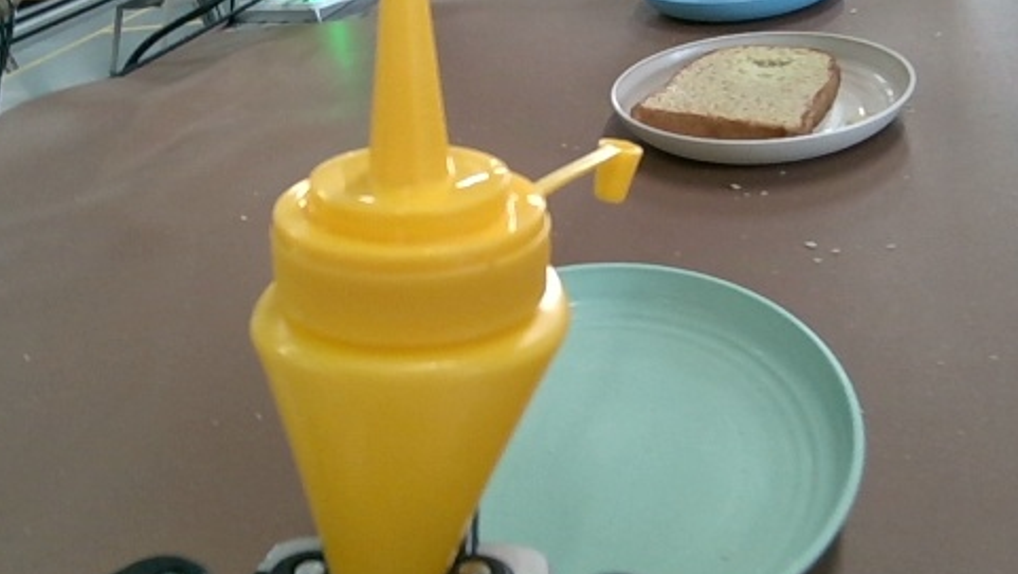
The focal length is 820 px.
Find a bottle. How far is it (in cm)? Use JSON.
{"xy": [407, 318], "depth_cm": 9.5}
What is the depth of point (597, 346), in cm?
37.7
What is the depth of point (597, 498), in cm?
30.3
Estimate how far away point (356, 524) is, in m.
0.104
